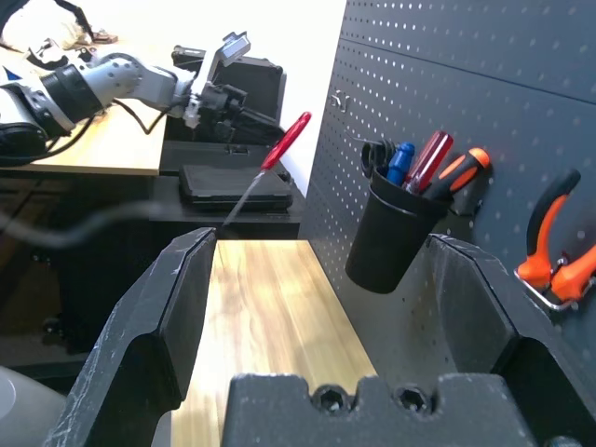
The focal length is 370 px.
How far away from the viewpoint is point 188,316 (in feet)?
0.32

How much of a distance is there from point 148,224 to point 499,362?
2.806 feet

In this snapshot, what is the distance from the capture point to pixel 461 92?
1.287 ft

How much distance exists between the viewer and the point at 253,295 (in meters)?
0.65

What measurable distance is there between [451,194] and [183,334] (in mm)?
332

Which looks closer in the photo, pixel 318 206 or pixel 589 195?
pixel 589 195

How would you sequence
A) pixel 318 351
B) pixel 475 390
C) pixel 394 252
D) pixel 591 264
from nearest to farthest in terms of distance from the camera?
pixel 475 390
pixel 591 264
pixel 394 252
pixel 318 351

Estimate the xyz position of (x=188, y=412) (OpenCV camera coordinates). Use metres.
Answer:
(-0.126, 0.230, 0.447)

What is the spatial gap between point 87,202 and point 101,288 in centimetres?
27.6

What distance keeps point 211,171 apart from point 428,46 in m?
0.88

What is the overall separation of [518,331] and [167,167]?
132.5 cm

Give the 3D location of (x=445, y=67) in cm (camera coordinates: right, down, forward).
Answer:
(17.7, -18.0, 41.7)

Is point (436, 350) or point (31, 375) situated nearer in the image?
point (436, 350)

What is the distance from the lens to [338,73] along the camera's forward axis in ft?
2.25

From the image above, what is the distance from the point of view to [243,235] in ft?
3.57

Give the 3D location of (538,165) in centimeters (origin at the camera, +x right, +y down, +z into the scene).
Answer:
(20.9, -5.0, 30.6)

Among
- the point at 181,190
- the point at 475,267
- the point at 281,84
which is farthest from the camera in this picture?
the point at 281,84

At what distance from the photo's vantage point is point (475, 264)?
0.320 ft

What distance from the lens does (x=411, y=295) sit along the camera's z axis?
1.557 ft

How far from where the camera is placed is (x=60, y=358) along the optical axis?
1.07 m

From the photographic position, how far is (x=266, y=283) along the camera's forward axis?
0.69 meters

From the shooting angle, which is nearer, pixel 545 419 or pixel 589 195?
pixel 545 419

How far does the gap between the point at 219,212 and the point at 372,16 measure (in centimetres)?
67.0
